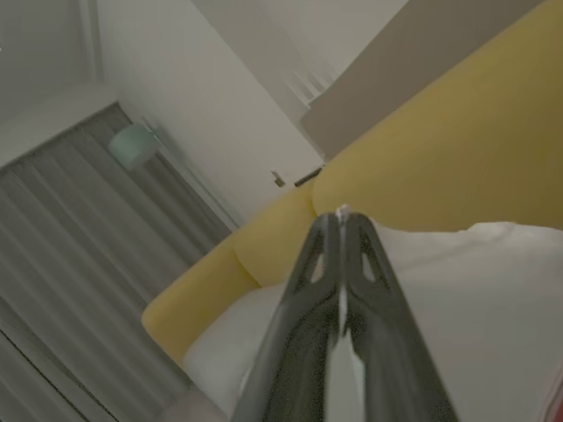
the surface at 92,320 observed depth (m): 3.10
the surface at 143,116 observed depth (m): 3.20
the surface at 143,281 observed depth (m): 3.25
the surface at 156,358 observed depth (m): 3.17
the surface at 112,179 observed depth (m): 3.34
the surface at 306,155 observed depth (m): 1.88
